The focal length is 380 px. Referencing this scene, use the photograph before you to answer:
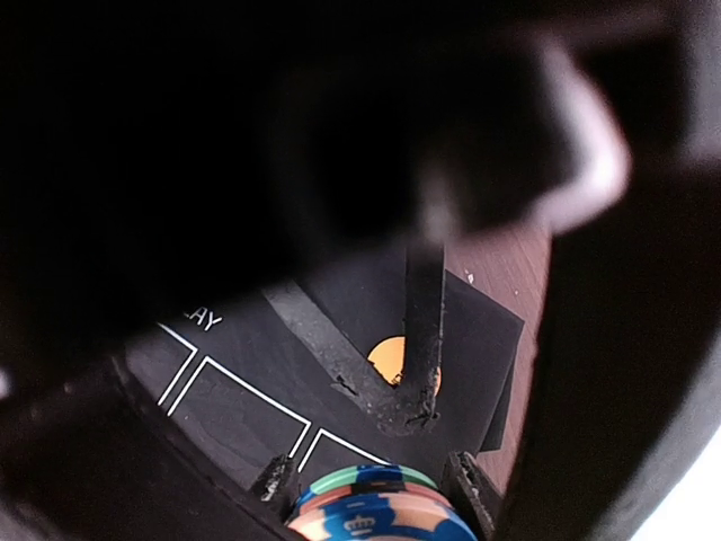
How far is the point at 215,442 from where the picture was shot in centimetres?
18.3

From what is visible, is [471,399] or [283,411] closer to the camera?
[283,411]

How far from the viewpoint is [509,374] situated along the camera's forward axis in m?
0.270

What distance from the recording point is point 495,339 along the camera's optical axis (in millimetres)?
278

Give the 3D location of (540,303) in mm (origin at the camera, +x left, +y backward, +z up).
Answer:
(-155, -315, -32)

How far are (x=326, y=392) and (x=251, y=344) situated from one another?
0.052 m

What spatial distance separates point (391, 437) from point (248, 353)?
99mm

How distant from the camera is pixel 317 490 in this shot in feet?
0.242

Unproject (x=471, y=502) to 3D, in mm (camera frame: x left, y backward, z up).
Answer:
(-22, -66, -48)

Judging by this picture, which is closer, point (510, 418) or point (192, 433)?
point (192, 433)

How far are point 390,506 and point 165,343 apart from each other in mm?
181

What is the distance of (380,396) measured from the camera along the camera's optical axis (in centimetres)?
11.3

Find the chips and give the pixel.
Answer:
(377, 513)

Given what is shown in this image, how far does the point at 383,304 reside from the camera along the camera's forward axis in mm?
260

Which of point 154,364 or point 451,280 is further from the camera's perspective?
point 451,280

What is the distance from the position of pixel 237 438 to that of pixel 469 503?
0.520 ft

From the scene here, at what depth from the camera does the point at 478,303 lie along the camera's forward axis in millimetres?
289

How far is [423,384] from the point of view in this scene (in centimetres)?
11.2
